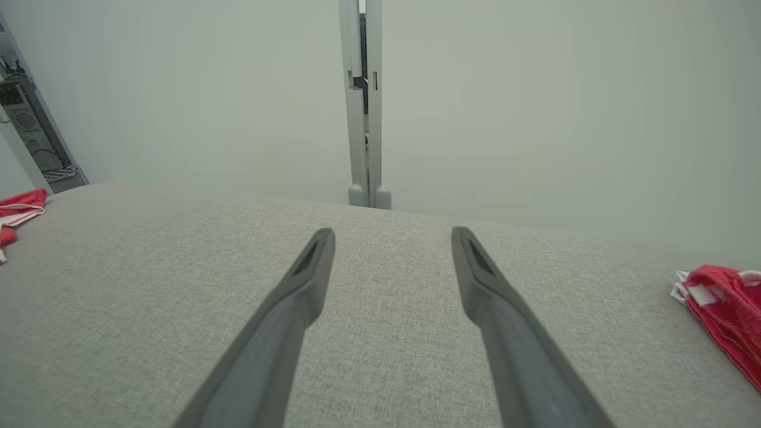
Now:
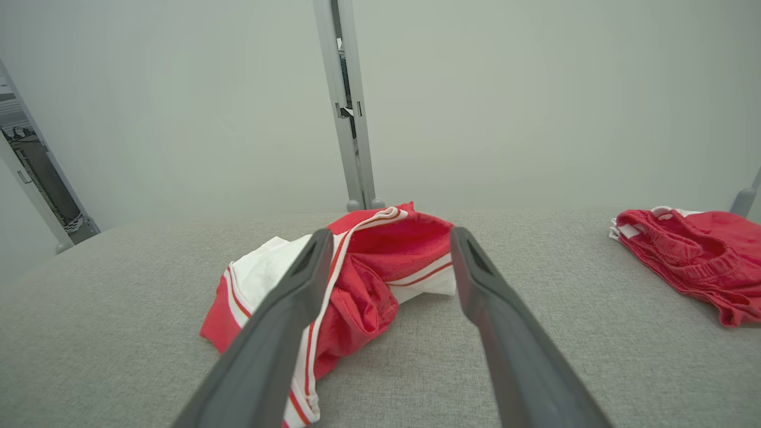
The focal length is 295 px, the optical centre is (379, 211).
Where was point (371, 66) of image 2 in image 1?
[394, 30]
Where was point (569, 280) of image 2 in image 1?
[621, 362]
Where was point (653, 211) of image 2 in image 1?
[741, 276]
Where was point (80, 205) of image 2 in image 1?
[69, 153]
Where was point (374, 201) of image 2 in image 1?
[380, 189]
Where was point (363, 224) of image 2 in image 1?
moved
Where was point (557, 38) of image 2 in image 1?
[626, 23]
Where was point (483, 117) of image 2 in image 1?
[519, 108]
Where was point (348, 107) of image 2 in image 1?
[363, 77]
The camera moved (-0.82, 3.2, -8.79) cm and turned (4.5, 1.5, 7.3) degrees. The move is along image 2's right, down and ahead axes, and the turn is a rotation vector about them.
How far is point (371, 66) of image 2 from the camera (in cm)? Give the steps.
In image 1: (394, 30)
Lens distortion: small
Corrected for the turn = (394, 30) rotated by (-4.5, -1.5, -7.3) degrees = (365, 61)
Parallax in x = 365 - 371 = -6 px, too small to triangulate
Depth by eye ≈ 67.0 cm
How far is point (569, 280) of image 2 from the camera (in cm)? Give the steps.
In image 1: (621, 362)
Lens distortion: too large to triangulate
Depth by eye ≈ 28.3 cm
